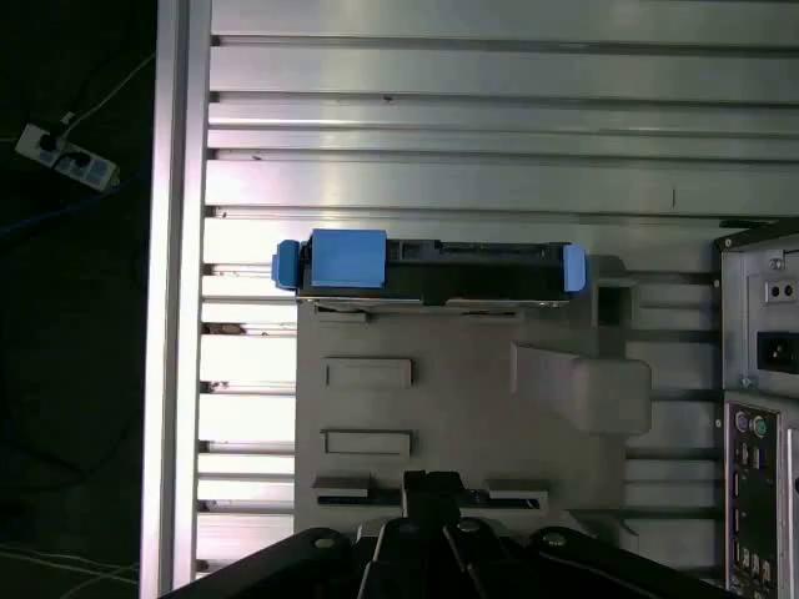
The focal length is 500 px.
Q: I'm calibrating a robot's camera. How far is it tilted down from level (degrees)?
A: 87
